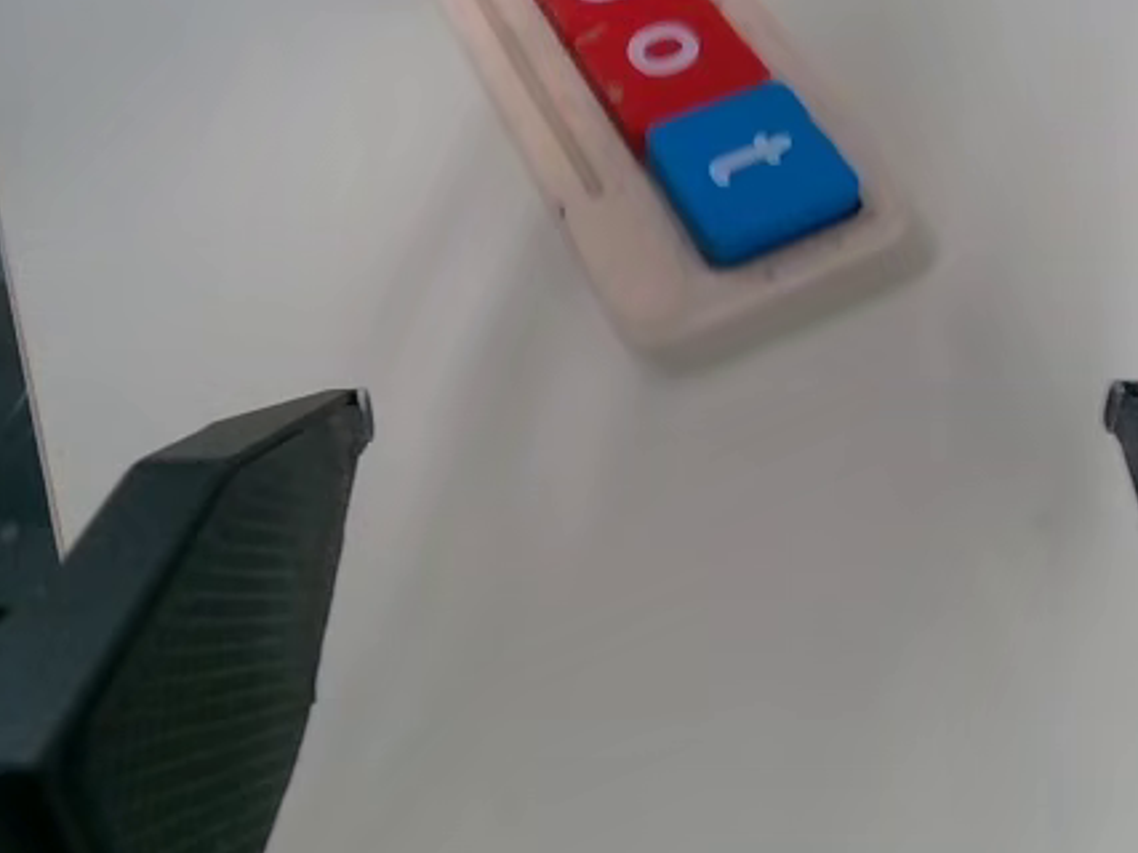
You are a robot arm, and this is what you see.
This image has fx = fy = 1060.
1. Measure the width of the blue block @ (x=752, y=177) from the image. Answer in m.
0.032 m
